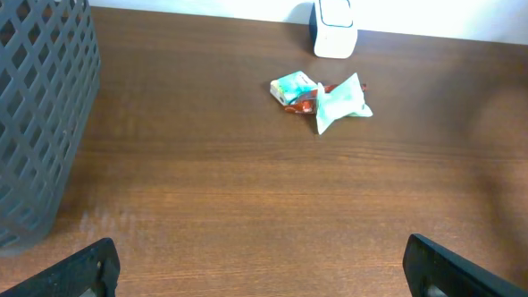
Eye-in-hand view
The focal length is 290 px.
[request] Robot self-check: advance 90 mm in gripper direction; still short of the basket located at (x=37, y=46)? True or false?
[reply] true
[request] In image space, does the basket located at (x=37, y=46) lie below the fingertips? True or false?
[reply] false
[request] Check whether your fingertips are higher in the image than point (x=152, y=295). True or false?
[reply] true
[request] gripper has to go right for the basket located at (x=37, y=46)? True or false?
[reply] false
